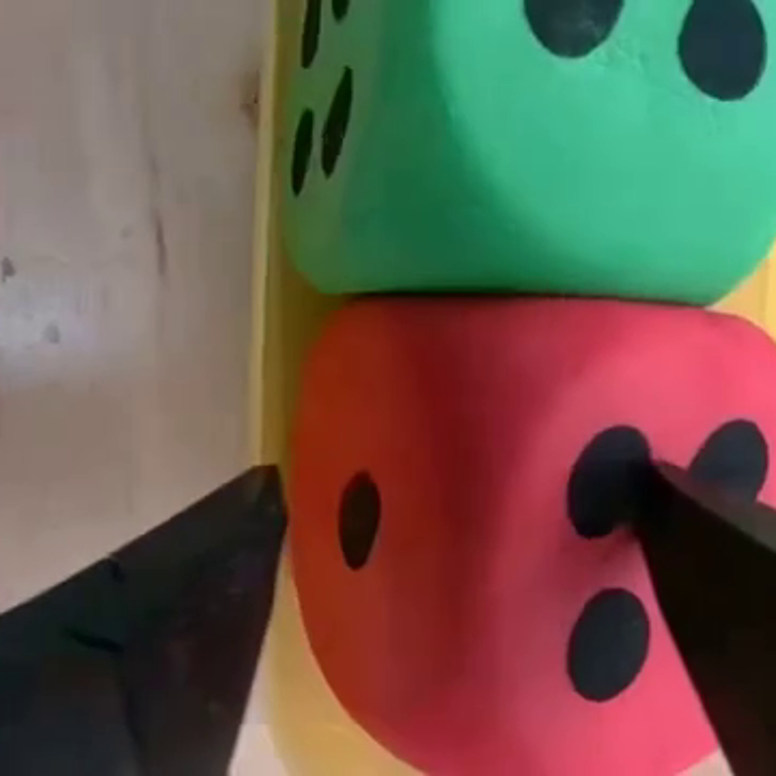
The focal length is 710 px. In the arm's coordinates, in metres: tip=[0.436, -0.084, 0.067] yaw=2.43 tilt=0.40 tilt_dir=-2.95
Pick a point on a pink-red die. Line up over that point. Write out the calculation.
Pink-red die: pixel (552, 537)
Going straight down, the gripper lands at: (474, 505)
Gap right in the picture ≈ 0.005 m
Gap up in the picture ≈ -0.001 m
Picture right, in the arm's axes = (cos(yaw), sin(yaw)) = (cos(2.43), sin(2.43)) = (-0.757, 0.653)
Picture up, in the arm's axes = (-sin(yaw), cos(yaw)) = (-0.653, -0.757)
Move = gap right × picture right + gap up × picture up = 0.005 × (-0.757, 0.653) + (-0.001) × (-0.653, -0.757) = (-0.003, 0.004) m
New position = tip + move = (0.436, -0.084) + (-0.003, 0.004) = (0.433, -0.080) m
Distance to move = √((-0.003)² + 0.004²) = 0.005 m
Lined up already (within 0.02 m)? 0.005 < 0.02, so yes
